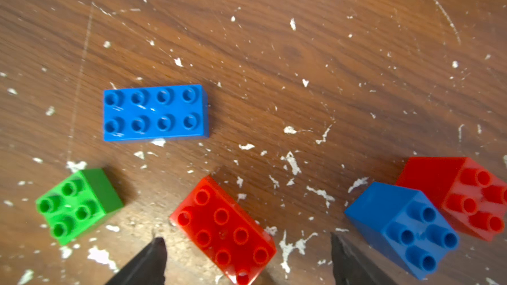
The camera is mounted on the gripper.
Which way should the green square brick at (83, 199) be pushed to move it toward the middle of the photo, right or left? Right
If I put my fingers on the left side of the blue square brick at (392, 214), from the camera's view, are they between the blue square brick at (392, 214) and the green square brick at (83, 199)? Yes
